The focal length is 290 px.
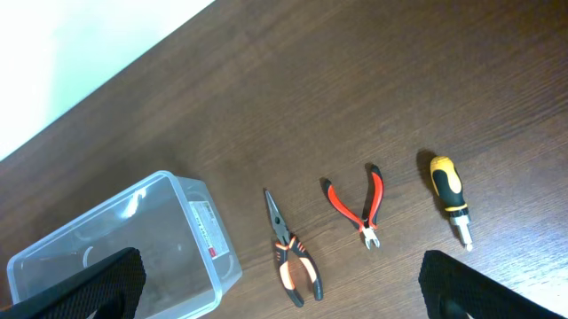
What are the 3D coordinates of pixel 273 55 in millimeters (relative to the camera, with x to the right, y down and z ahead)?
(-12, -162, 452)

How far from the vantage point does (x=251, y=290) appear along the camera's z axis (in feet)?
1.40

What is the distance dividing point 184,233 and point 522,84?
1.696 feet

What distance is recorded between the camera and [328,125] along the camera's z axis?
418mm

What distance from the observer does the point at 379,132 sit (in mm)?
399

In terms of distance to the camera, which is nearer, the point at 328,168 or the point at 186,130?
the point at 328,168

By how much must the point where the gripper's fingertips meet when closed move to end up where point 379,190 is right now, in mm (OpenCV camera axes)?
(130, 8, 285)

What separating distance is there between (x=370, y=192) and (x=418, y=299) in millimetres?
148

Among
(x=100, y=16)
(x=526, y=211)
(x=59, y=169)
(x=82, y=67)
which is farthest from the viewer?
(x=59, y=169)

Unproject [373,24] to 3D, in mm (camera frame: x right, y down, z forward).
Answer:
(133, -195, 415)

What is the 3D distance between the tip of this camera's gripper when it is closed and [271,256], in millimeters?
346

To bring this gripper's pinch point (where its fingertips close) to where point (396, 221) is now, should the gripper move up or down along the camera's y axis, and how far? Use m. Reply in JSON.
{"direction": "down", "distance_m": 0.050}

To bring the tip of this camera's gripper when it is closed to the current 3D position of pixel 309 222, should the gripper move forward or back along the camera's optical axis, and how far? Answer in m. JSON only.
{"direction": "forward", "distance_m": 0.317}

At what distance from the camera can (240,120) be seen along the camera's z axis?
456mm

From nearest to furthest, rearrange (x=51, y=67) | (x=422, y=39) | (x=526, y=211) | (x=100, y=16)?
(x=526, y=211)
(x=422, y=39)
(x=100, y=16)
(x=51, y=67)

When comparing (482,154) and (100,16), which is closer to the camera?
(482,154)

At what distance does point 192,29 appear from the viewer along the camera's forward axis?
1.628 feet

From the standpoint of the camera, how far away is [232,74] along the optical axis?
46.7cm

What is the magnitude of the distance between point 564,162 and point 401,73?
21.8 centimetres

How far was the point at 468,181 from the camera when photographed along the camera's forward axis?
364mm

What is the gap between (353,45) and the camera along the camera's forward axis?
1.377 feet

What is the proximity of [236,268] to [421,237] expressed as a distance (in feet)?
0.85

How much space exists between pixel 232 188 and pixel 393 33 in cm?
32.8

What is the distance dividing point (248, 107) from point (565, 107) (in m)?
0.41

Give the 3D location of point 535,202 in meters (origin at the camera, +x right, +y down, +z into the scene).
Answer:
(0.306, 0.053, 0.343)

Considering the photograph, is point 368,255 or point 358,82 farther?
point 358,82

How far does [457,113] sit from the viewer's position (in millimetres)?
375
